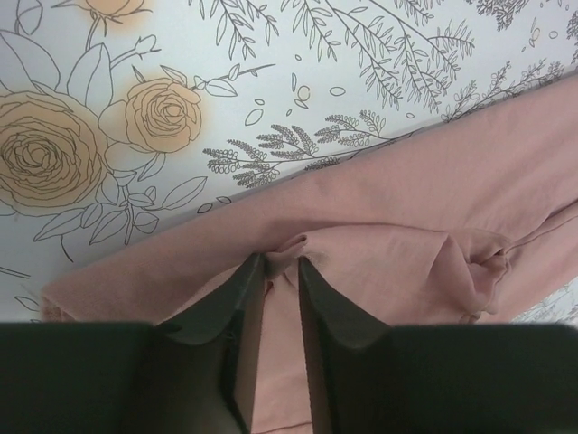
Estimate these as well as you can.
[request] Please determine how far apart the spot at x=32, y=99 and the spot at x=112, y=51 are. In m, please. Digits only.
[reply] 0.03
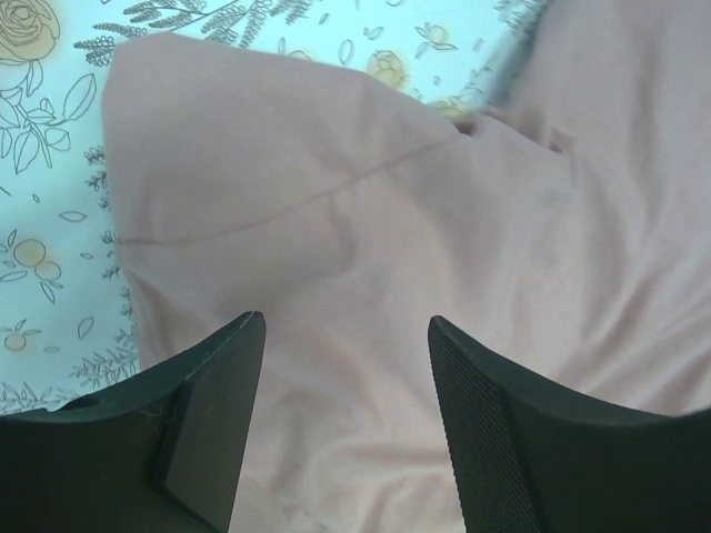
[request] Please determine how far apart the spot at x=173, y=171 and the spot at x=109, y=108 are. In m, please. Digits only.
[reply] 0.03
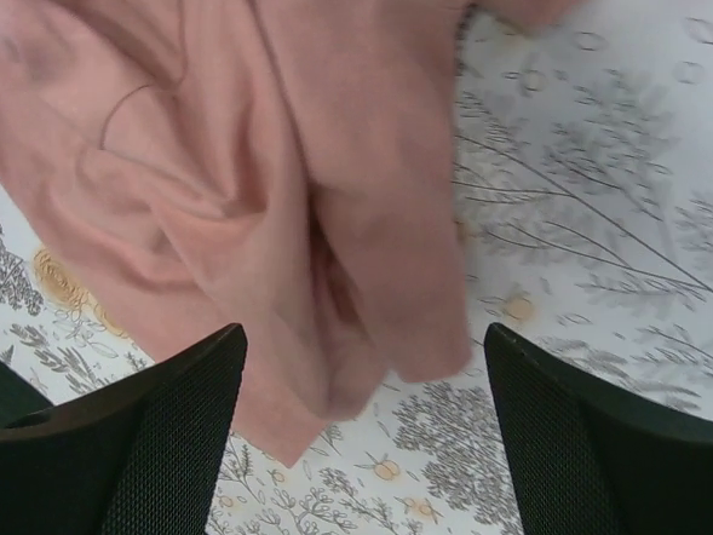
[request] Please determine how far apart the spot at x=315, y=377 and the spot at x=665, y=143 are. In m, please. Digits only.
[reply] 0.15
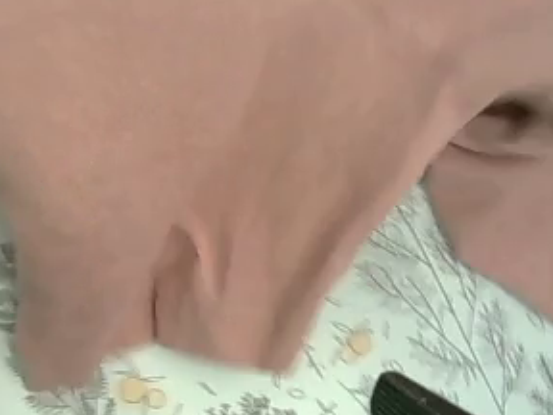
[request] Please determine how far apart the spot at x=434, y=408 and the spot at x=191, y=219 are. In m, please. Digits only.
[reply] 0.18
